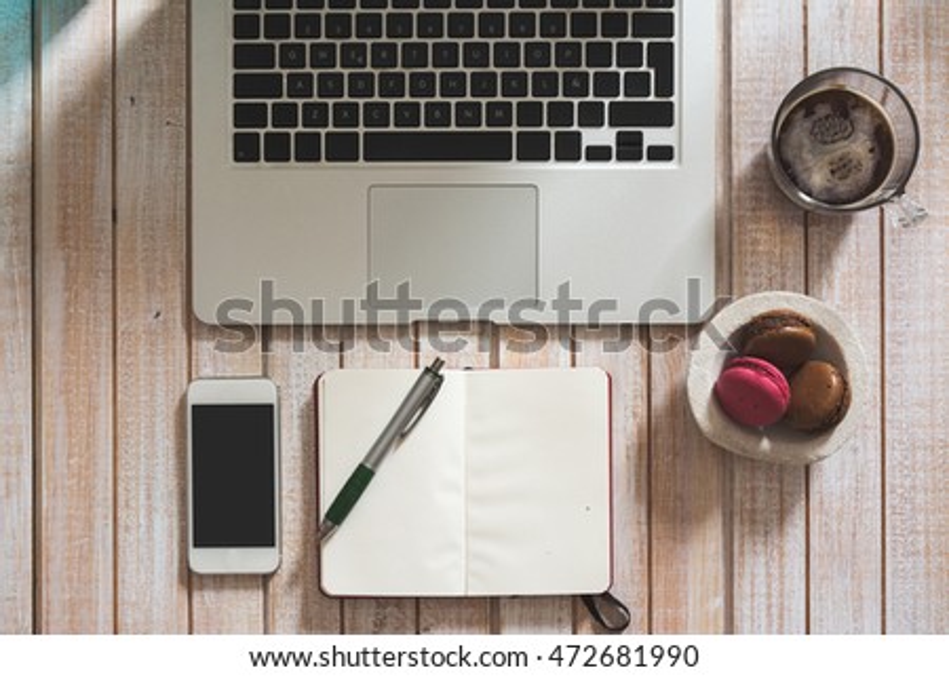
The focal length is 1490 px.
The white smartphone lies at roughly ninety-five centimetres from the camera.
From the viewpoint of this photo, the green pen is ninety-four centimetres away.
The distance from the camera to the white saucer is ninety-three centimetres.
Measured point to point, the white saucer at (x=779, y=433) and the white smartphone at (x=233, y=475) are thirty-five centimetres apart.
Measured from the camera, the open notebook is ninety-four centimetres away.
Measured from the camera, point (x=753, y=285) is ninety-five centimetres away.
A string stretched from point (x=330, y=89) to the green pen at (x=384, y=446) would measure twenty-three centimetres.
